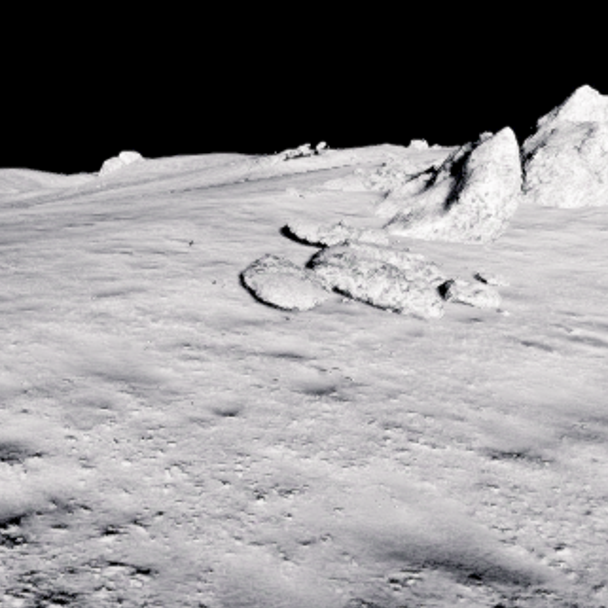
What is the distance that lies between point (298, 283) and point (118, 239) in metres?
5.25

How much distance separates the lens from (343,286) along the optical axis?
34.3ft

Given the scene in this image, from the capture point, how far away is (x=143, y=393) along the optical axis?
646 cm

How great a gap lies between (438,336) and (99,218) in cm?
1039

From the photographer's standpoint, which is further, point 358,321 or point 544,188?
point 544,188

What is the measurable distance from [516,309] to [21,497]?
30.2ft

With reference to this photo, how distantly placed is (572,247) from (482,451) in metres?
10.5

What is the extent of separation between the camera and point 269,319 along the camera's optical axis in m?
9.36

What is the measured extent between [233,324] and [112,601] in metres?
5.71

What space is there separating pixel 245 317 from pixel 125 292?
2077mm

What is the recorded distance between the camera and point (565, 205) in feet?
59.2

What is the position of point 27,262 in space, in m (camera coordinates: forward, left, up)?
(11.28, 5.39, 0.82)

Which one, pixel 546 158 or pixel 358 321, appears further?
pixel 546 158

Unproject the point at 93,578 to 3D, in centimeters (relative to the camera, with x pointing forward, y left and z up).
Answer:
(364, 138, -180)

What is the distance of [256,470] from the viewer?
5329mm

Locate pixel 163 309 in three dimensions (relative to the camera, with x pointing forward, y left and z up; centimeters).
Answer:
(916, 218, -10)

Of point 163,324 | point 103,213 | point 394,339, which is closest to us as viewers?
point 163,324

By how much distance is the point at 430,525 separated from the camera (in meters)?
4.97

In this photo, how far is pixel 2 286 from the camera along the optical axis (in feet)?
32.0

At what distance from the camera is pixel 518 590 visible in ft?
14.3

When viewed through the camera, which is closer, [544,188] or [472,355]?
[472,355]

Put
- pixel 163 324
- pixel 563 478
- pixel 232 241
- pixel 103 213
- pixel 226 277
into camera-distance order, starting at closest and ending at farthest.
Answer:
pixel 563 478
pixel 163 324
pixel 226 277
pixel 232 241
pixel 103 213

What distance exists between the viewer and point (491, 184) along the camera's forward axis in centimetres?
1488
